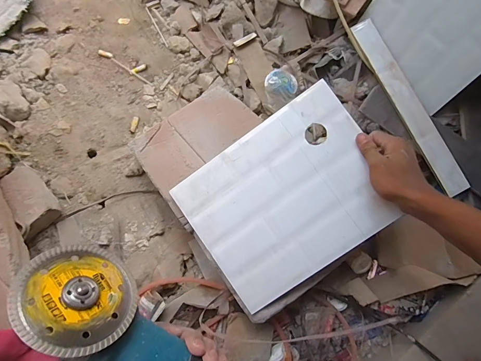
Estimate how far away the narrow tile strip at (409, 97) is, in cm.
62.9
